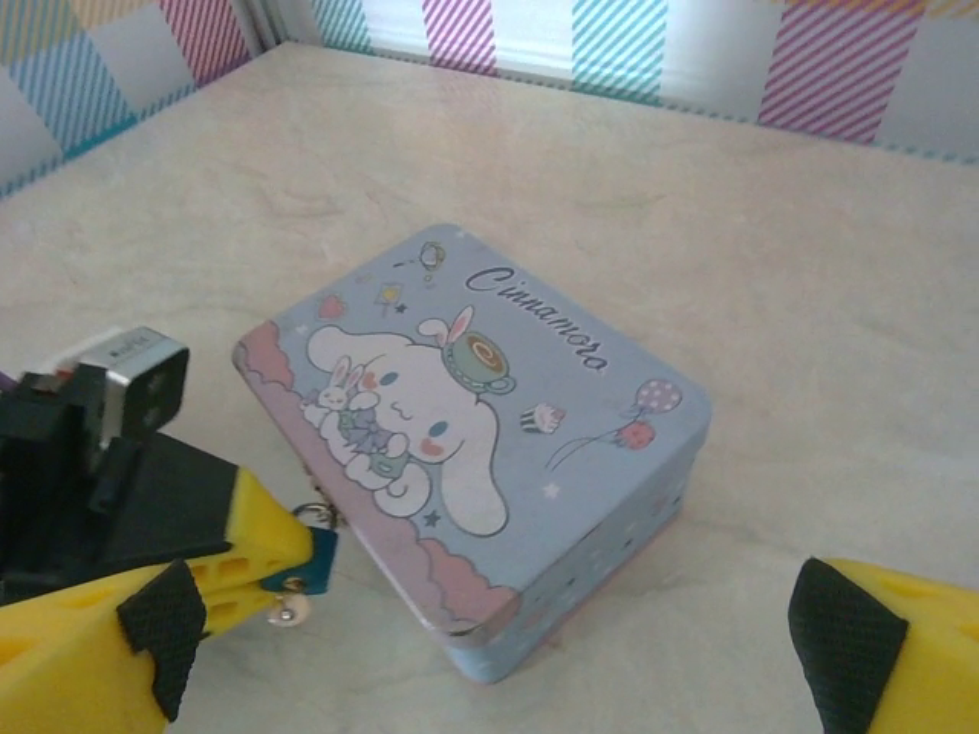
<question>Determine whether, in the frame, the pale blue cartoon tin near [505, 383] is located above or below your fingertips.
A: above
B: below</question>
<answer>A</answer>
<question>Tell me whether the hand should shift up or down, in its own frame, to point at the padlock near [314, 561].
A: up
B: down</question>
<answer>B</answer>
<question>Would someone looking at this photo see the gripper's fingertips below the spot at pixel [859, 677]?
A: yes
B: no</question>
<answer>B</answer>
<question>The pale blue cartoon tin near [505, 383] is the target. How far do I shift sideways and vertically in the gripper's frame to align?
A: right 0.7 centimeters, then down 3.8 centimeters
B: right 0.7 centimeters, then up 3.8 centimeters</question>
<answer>A</answer>
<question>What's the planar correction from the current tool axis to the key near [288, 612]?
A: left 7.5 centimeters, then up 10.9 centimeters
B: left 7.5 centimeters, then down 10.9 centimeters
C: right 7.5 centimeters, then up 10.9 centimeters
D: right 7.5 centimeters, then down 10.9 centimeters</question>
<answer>B</answer>
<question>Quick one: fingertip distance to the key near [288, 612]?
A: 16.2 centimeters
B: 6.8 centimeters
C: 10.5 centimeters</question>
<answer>A</answer>
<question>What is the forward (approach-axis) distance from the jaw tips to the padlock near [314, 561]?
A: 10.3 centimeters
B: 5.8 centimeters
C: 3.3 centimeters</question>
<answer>A</answer>
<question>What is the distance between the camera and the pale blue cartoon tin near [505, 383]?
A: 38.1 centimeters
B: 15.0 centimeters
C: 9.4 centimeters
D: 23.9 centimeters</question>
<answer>D</answer>
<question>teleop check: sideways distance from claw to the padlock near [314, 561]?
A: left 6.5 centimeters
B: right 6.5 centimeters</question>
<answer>A</answer>
